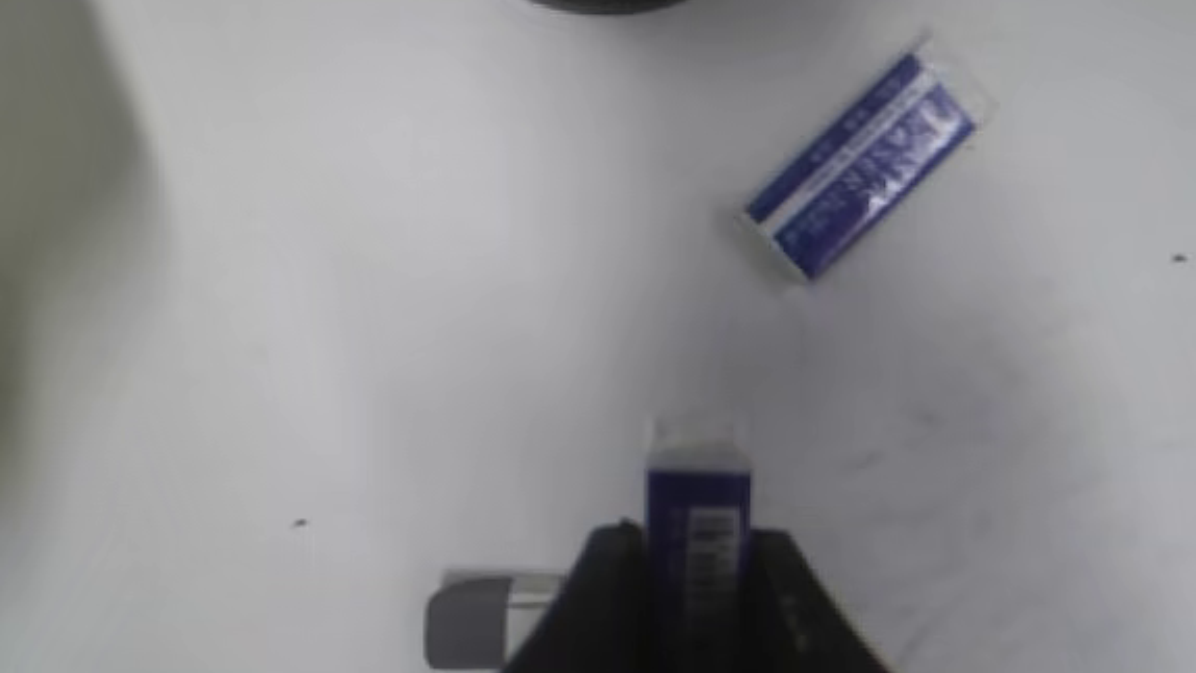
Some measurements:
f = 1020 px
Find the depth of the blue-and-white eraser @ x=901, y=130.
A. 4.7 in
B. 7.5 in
B.

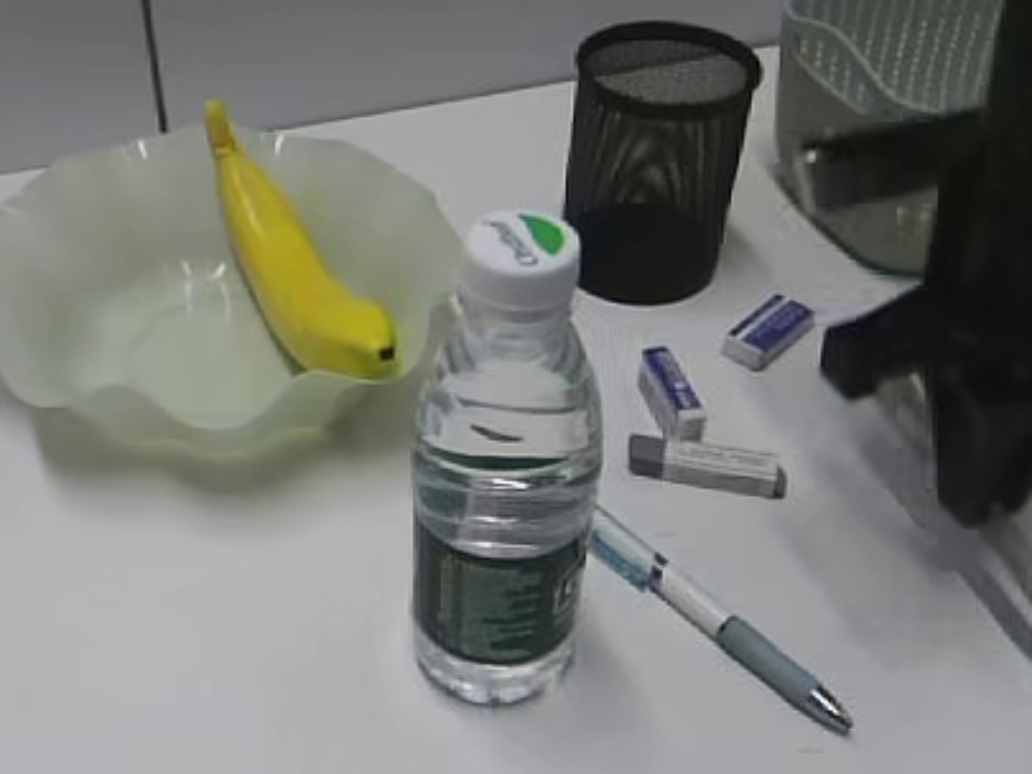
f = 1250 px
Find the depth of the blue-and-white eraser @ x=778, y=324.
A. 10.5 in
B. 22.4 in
B.

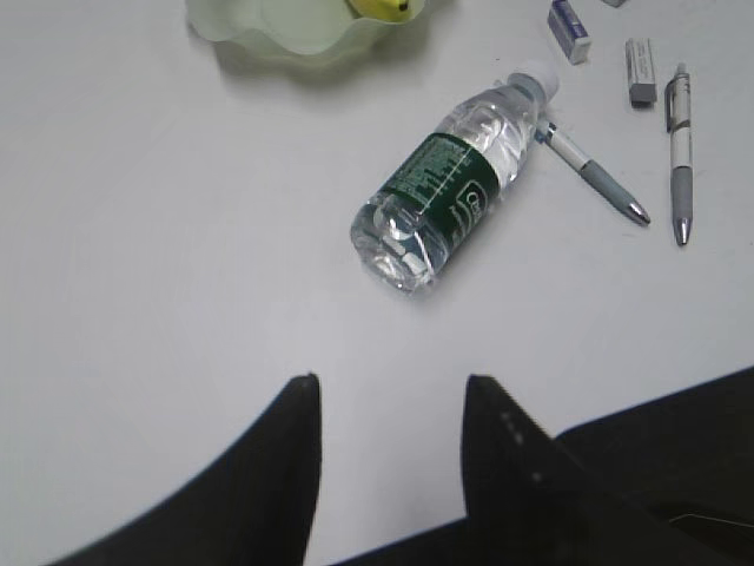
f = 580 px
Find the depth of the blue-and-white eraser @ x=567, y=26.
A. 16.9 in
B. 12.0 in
A.

